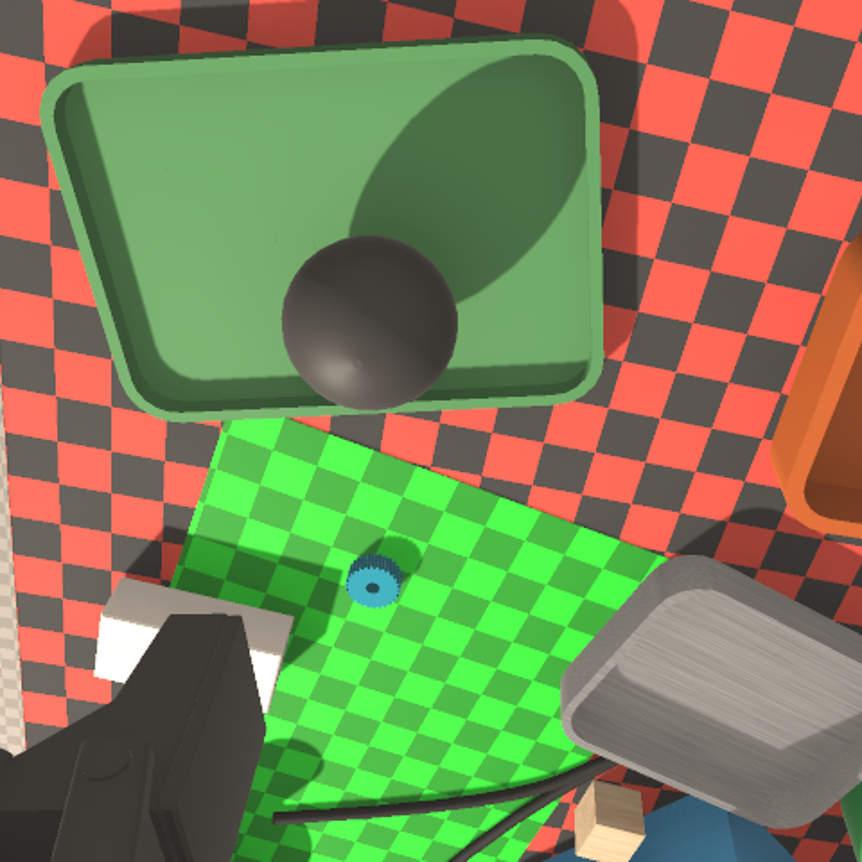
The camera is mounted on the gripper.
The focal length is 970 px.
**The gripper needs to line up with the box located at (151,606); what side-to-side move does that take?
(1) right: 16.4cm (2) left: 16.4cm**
(2)

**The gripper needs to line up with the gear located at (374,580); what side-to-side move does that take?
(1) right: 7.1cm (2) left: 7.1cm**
(2)

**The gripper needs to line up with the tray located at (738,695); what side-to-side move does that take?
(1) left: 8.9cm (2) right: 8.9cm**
(2)

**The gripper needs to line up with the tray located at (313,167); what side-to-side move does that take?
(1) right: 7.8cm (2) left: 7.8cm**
(2)

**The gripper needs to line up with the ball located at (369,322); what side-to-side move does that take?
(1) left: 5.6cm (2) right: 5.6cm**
(1)

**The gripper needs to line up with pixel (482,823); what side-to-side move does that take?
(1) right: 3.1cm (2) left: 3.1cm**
(2)

